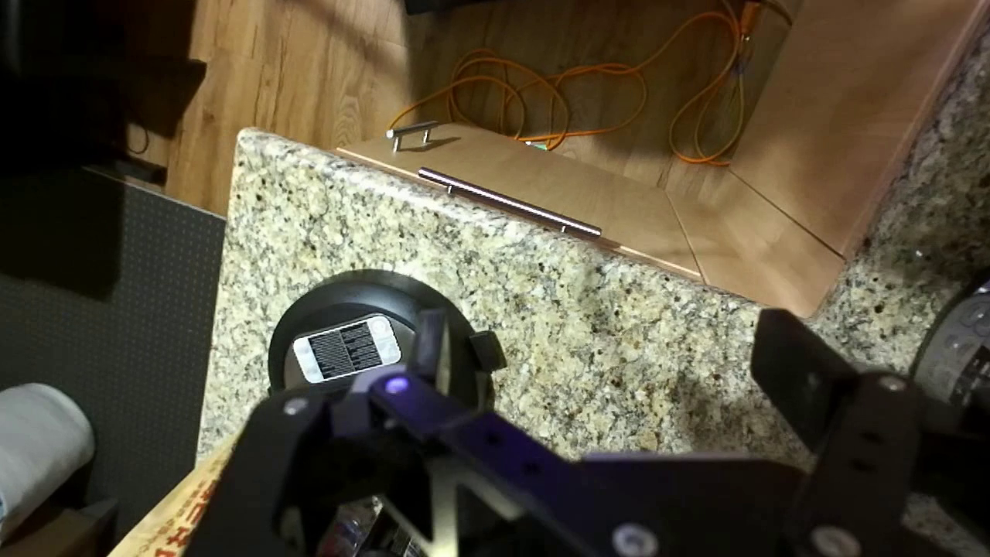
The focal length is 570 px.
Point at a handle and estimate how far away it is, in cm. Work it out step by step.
Position in the image: (524, 206)
Endpoints: (418, 174), (600, 237)
Span in the image = √((600 − 418)² + (237 − 174)²) = 193 px
Physical span ≈ 20.1 cm
Distance = focal length × physical span / span in the image = 570 × 20.1 / 193 = 59.4 cm
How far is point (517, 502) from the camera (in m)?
0.079
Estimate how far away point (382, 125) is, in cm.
138.5
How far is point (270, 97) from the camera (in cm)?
141.3
